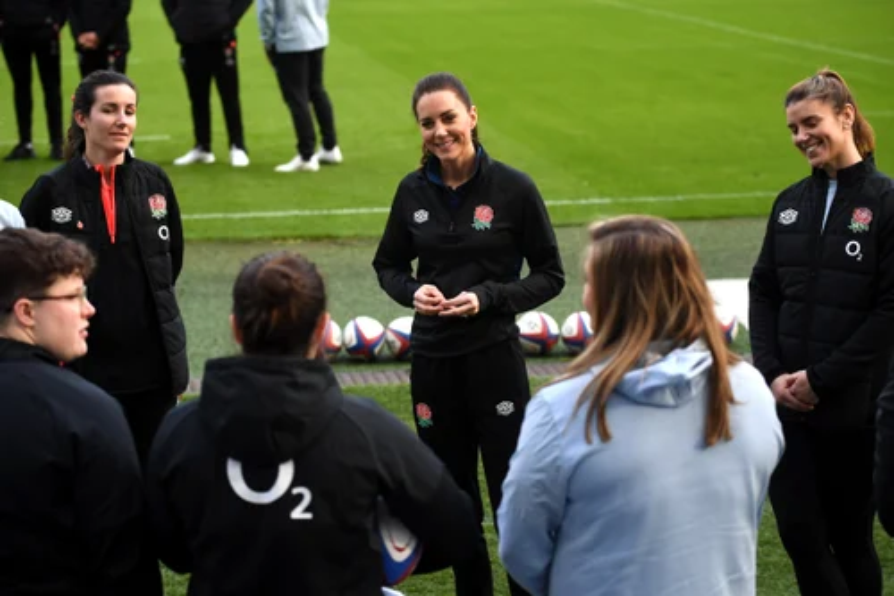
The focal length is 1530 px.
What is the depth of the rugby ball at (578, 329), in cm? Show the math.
Opposite edges: (576, 311), (576, 353)
True span ≈ 26.4 cm
Span in the image = 353 − 311 = 42 px
Depth = focal length × true span ÷ span in the image = 1530 × 26.4 ÷ 42 = 961.7 cm
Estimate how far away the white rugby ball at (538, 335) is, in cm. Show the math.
Opposite edges: (537, 310), (537, 355)
True span ≈ 27.9 cm
Span in the image = 355 − 310 = 45 px
Depth = focal length × true span ÷ span in the image = 1530 × 27.9 ÷ 45 = 948.6 cm
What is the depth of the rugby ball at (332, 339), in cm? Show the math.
Opposite edges: (329, 314), (319, 355)
True span ≈ 25.8 cm
Span in the image = √((329 − 319)² + (355 − 314)²) = 42 px
Depth = focal length × true span ÷ span in the image = 1530 × 25.8 ÷ 42 = 939.9 cm
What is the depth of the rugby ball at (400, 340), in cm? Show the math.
Opposite edges: (402, 316), (396, 359)
True span ≈ 27.3 cm
Span in the image = √((402 − 396)² + (359 − 316)²) = 43 px
Depth = focal length × true span ÷ span in the image = 1530 × 27.3 ÷ 43 = 971.4 cm
